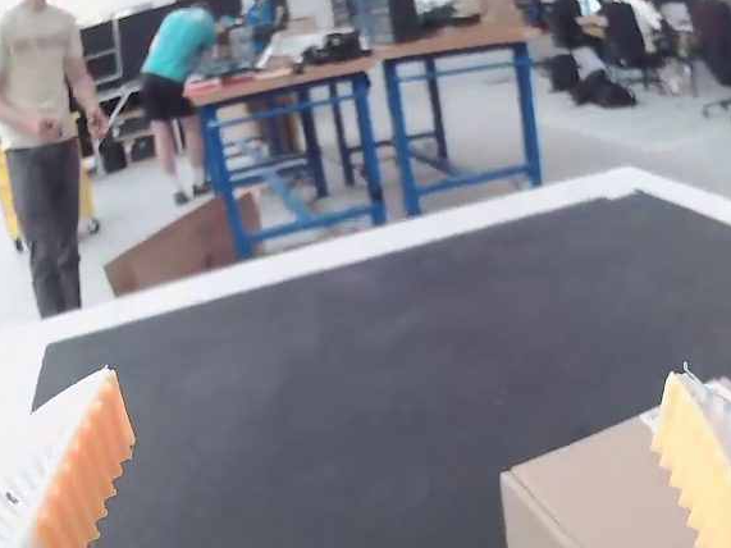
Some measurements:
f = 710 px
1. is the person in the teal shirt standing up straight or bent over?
bent over
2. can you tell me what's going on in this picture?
two orange ridged gripper fingers are held over a black surface with a white border and a cardboard box on it, with two people and some blue-legged workbenches in the background.
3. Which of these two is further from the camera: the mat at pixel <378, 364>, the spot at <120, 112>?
The spot at <120, 112>.
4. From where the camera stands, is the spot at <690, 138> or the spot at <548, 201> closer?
The spot at <548, 201>.
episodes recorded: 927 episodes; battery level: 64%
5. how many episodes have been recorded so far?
927 episodes have been recorded so far.
